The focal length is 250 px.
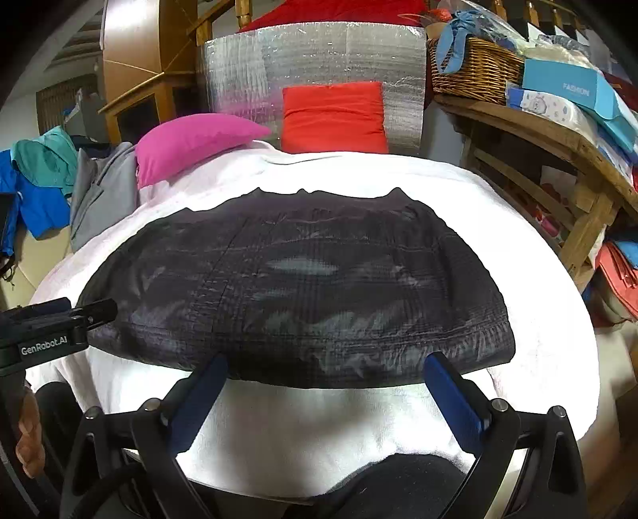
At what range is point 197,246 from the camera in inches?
10.20

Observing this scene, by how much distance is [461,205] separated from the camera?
0.43 meters

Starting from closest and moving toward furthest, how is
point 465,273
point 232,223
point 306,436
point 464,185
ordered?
point 306,436
point 465,273
point 232,223
point 464,185

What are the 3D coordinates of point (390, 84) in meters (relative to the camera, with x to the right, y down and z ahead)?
(0.275, -0.797, 0.750)

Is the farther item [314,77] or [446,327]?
[314,77]

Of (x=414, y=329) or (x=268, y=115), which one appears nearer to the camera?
(x=414, y=329)

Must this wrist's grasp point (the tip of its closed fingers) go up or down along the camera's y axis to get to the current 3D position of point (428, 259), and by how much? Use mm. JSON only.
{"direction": "up", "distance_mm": 55}

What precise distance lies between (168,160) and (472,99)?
2.925ft

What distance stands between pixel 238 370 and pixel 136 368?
167 millimetres

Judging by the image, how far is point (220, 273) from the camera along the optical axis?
21.9 cm

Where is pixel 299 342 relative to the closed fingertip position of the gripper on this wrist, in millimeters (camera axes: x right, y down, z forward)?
(-18, 9, 38)

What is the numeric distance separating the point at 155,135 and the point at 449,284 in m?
0.77

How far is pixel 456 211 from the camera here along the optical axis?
16.08 inches

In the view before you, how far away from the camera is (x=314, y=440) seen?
0.16m

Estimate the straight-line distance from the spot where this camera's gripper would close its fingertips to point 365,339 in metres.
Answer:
0.05

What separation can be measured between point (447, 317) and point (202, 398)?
178mm

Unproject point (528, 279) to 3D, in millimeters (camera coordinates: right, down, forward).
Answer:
(312, 2, 275)

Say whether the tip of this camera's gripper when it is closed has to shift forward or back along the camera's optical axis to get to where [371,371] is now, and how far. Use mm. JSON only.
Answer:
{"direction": "forward", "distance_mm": 34}

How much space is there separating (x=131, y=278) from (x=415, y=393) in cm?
31.6

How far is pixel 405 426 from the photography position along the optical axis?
16.2 centimetres

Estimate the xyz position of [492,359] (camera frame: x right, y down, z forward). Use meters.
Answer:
(0.141, 0.068, 0.161)

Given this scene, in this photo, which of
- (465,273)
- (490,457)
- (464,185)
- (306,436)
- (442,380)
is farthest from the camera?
(464,185)

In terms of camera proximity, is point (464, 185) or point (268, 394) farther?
point (464, 185)

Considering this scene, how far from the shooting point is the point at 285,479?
13.7cm

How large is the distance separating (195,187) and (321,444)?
68.4 centimetres

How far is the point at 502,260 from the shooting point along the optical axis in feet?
1.00

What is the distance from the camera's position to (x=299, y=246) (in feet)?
0.78
